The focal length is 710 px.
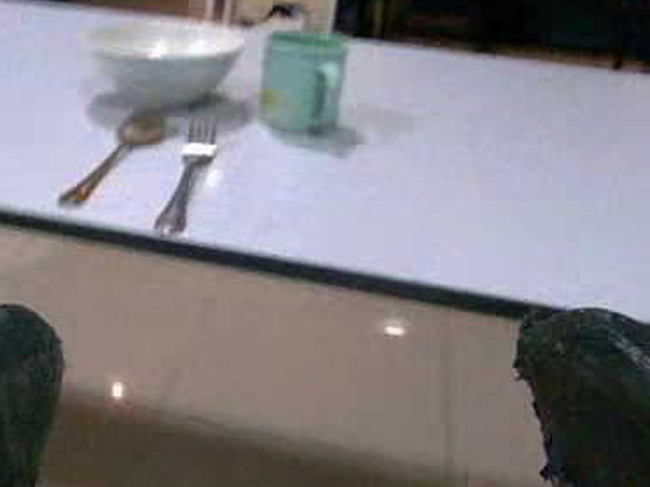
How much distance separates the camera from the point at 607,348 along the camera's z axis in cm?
8.7

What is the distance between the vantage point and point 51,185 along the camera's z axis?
499 mm

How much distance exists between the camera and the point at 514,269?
468 mm

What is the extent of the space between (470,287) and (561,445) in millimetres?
351

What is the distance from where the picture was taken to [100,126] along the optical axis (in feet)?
1.99

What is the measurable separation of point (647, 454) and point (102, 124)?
23.50 inches

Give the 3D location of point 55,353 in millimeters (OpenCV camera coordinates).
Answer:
(-37, 15, 92)

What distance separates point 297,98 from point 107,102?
0.18 metres

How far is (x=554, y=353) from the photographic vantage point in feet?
0.31

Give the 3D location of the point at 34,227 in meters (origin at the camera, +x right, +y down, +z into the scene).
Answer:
(-0.198, -0.011, 0.464)

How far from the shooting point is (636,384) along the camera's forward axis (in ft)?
0.26

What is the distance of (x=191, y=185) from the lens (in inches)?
20.78

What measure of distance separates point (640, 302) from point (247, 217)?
0.25 m

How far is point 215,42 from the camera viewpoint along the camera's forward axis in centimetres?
73.6

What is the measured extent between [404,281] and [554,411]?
13.56 inches

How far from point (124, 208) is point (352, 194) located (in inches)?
6.69

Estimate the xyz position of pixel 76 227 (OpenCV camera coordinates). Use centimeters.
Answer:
(-16.8, -1.0, 46.3)

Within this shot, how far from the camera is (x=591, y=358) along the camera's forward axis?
0.285 feet
